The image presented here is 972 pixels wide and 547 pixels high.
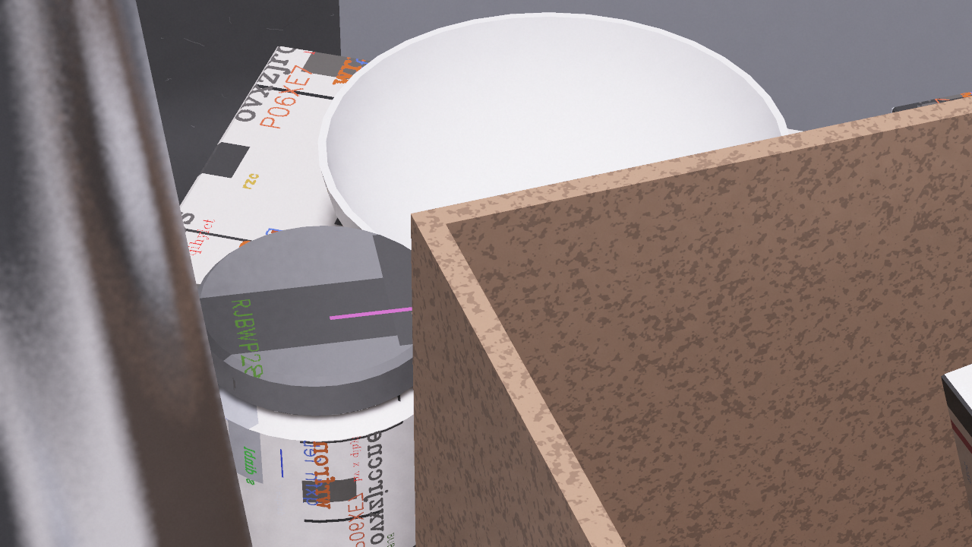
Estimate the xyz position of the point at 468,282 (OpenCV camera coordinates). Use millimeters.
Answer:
(-4, 2, 615)

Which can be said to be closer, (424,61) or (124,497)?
(124,497)

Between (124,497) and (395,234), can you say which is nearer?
(124,497)

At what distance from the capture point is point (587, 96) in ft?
3.316

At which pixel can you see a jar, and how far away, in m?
[317, 384], 0.725 m

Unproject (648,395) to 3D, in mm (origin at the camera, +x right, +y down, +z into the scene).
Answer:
(44, 33, 694)

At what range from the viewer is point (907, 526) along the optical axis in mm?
767

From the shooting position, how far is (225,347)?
28.95 inches

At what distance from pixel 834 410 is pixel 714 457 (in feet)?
0.123

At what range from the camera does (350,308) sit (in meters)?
0.749

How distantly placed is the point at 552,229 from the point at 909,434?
0.506ft

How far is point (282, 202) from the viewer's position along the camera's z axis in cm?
100.3

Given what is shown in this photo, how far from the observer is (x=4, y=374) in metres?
0.483

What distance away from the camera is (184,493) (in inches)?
20.32

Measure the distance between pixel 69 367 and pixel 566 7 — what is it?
71.5cm

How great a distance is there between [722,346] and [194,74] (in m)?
1.732

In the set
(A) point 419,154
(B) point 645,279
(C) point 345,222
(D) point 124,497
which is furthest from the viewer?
(A) point 419,154

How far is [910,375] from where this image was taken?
72.6cm
